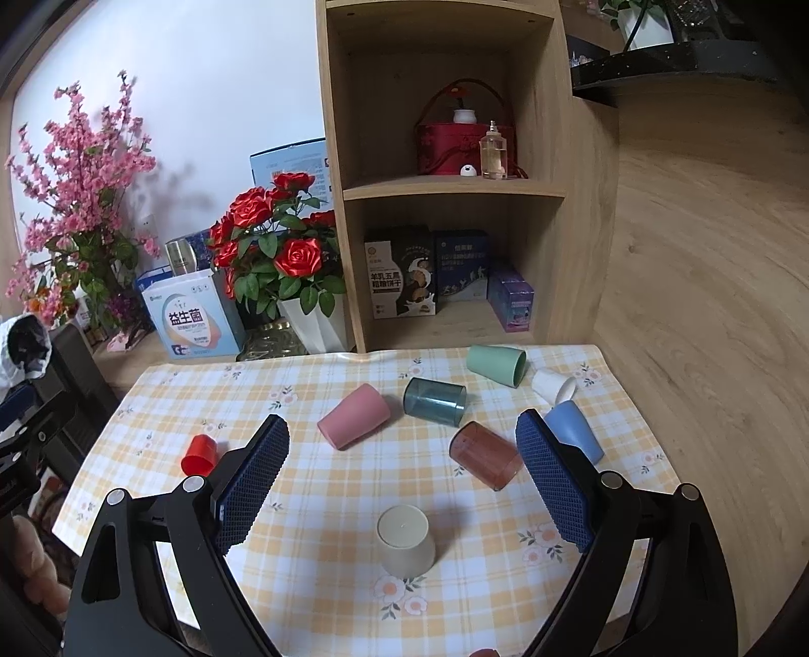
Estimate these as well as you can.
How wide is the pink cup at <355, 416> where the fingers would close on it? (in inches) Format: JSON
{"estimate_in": 2.8}
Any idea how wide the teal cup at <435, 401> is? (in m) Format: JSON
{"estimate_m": 0.070}
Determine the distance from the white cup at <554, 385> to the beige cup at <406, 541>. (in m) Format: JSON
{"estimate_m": 0.376}
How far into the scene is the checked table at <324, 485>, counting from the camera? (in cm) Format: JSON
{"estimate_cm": 42.3}
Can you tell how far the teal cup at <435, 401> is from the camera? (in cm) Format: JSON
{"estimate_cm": 49.0}
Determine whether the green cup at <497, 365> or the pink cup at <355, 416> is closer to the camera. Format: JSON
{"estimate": "pink cup"}
